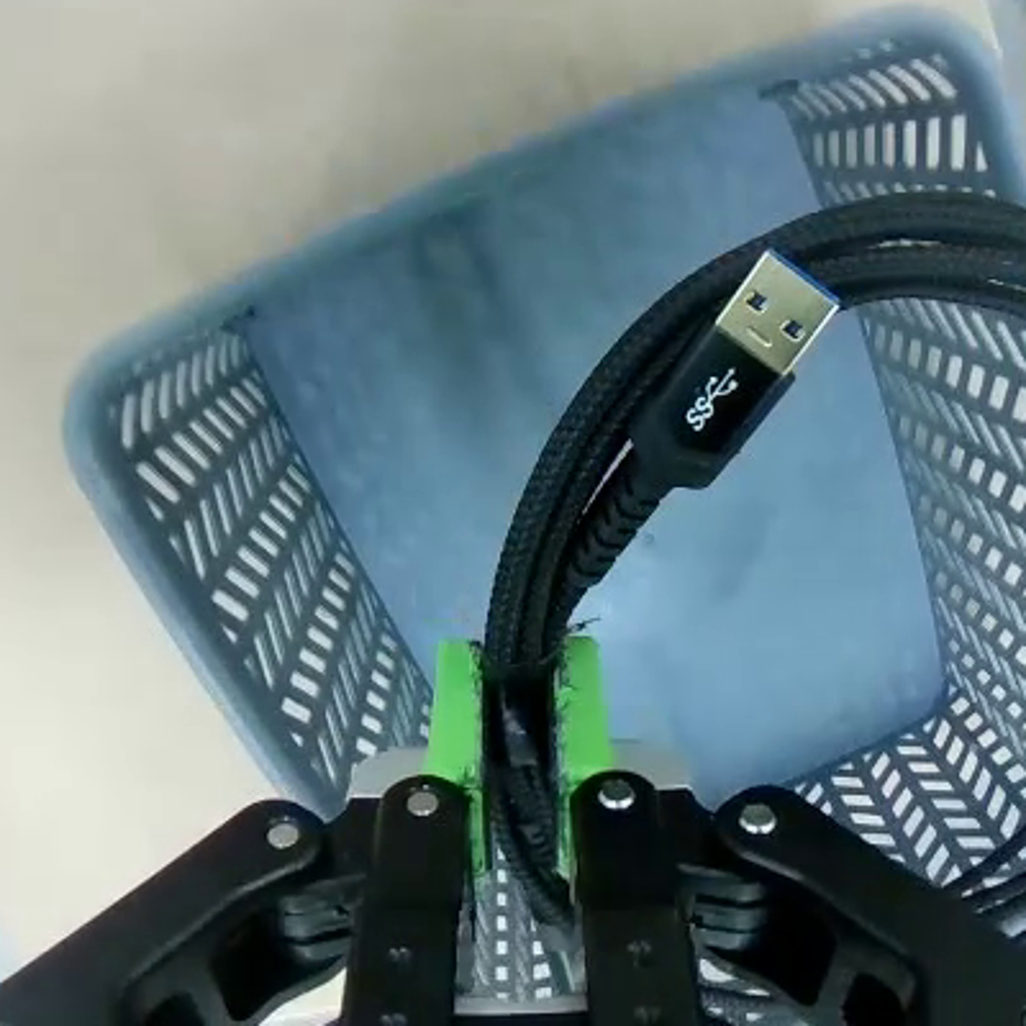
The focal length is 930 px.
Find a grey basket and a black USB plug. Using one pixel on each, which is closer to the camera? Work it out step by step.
Grey basket: at (301, 450), depth ≈ 31.9 cm
Black USB plug: at (734, 373), depth ≈ 11.4 cm
Comparison: 11.4 < 31.9
Answer: black USB plug
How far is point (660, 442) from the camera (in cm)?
12.0
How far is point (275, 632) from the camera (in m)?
0.24
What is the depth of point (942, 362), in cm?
25.7
